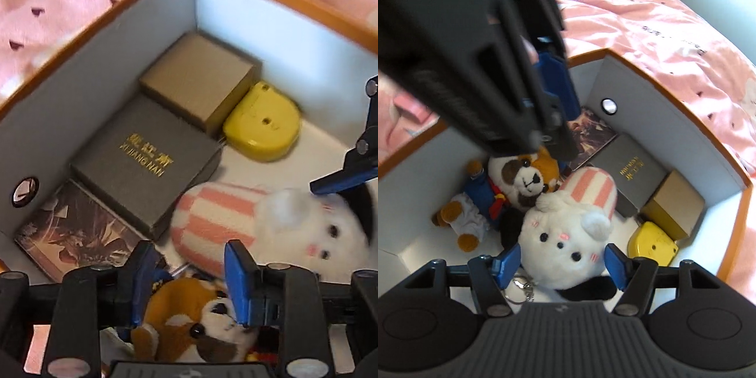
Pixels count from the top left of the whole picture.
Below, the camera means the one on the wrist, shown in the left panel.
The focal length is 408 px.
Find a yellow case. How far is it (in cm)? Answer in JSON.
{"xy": [261, 128], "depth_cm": 28.9}
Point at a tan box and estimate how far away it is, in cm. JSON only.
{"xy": [196, 82], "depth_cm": 27.8}
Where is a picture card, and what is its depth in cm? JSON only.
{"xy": [74, 237], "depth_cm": 25.1}
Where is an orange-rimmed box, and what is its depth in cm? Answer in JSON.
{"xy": [134, 51], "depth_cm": 25.9}
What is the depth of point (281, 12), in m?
0.240
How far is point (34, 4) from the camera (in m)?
0.330
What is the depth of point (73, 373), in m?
0.059
